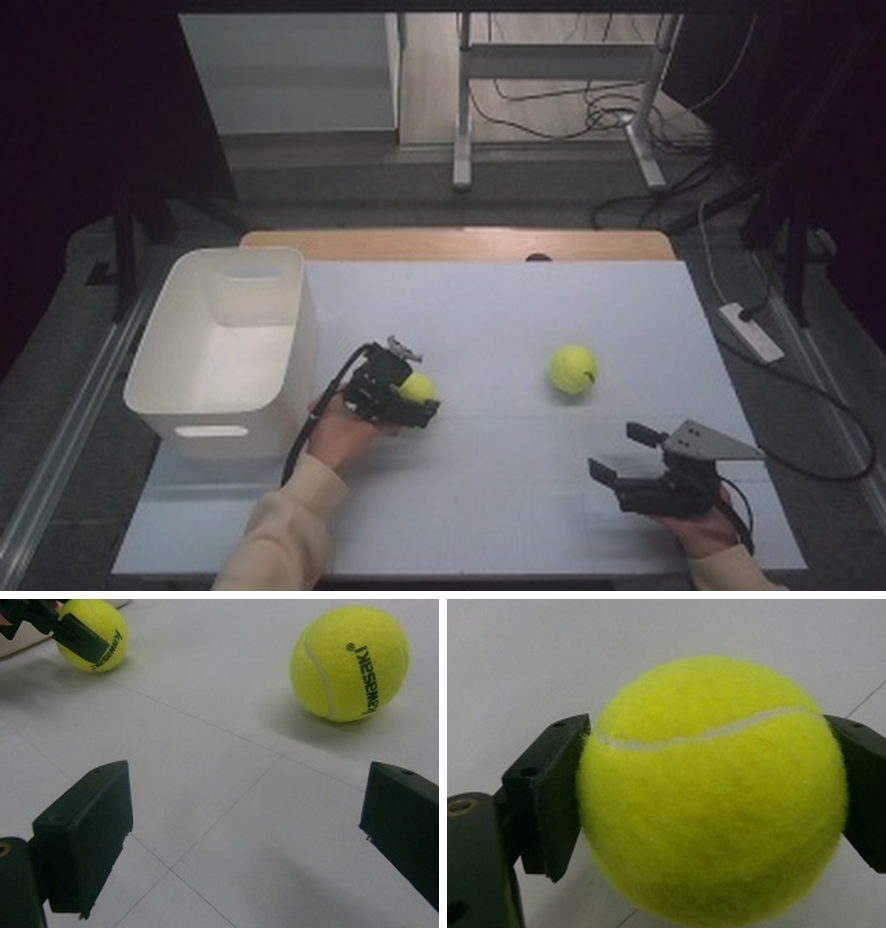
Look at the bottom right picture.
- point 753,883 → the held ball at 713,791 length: 22 mm.
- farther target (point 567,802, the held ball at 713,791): Point 567,802.
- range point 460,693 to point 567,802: 72 mm.
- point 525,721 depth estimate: 124 mm.
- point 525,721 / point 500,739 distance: 10 mm.
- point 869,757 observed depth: 83 mm.
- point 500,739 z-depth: 122 mm.
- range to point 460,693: 126 mm.
